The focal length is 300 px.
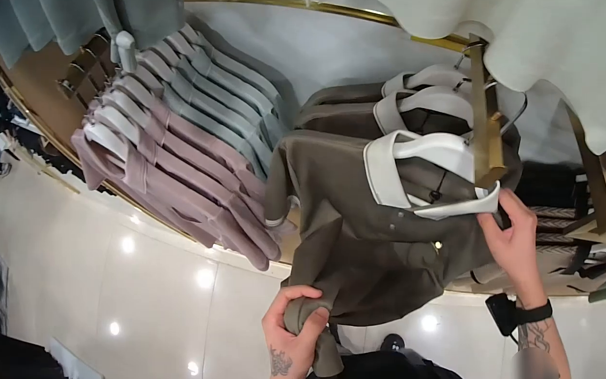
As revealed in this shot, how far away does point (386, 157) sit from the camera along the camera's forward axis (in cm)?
34.5

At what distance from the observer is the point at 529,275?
0.293m

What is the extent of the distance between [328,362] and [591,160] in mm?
478

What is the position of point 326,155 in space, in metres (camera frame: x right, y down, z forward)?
(0.032, -0.047, 0.406)

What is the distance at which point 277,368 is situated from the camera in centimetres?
31.5

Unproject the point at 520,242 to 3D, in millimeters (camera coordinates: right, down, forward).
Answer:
(270, 74, 297)

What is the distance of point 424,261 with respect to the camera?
534 mm

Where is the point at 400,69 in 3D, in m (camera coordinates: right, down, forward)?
(0.181, -0.239, 0.527)

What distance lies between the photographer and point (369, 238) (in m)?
0.590

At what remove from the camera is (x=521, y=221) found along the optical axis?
296 mm

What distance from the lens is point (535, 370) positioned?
26.2 cm

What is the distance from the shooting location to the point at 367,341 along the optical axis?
4.306 ft

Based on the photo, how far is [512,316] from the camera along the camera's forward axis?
12.83 inches
